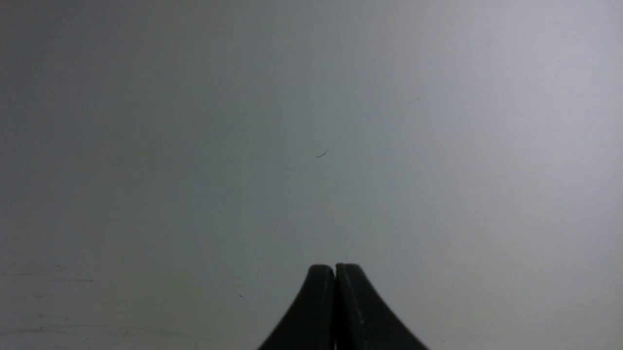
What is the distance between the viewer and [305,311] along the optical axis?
0.090m

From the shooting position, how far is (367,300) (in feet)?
0.301

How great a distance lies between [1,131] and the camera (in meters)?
0.306

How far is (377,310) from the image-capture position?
3.45 inches
